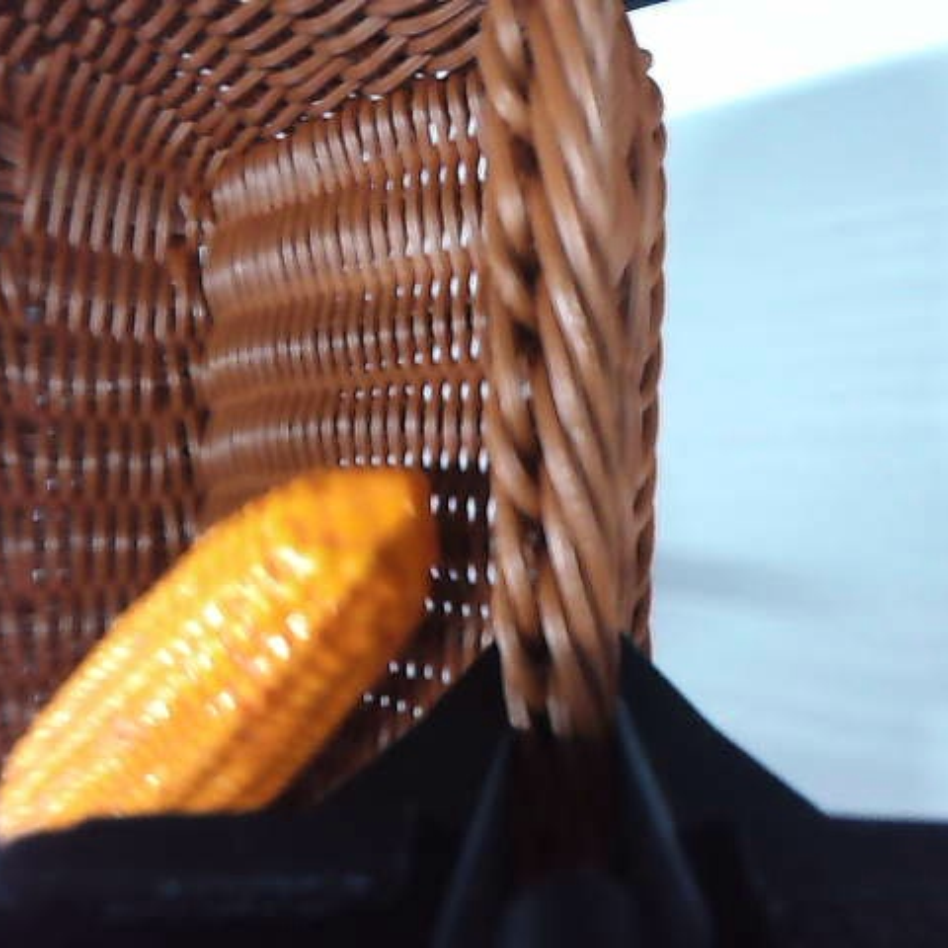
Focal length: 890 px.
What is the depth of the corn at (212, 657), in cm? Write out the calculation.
Actual span ≈ 4.8 cm
Edge pixels: (144, 593), (315, 754)
Span in pixels = √((315 − 144)² + (754 − 593)²) = 235 px
Depth = focal length × actual span ÷ span in pixels = 890 × 4.8 ÷ 235 = 18.2 cm
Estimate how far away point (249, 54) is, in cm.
21.3
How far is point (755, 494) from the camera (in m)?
0.299
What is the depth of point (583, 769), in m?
0.099
